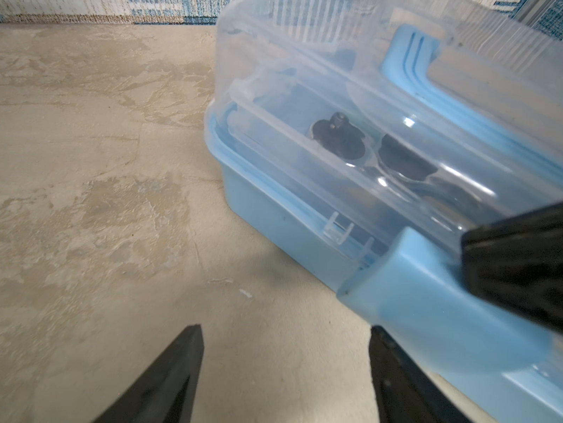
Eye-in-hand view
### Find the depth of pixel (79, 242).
Approximately 16.5 centimeters.

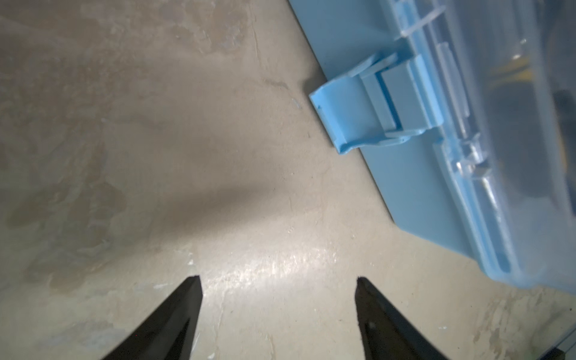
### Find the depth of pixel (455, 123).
Approximately 10.0 centimeters.

